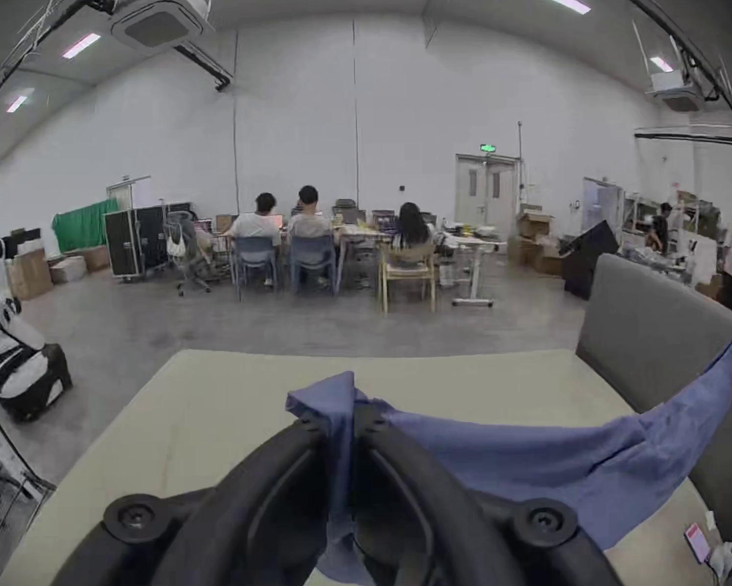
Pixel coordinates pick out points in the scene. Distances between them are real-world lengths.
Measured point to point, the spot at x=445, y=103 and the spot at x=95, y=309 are 7.35 m apart.
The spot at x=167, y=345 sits 2.09 m from the camera.
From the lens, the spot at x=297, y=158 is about 5.21 m away.
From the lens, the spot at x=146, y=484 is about 0.48 m away.
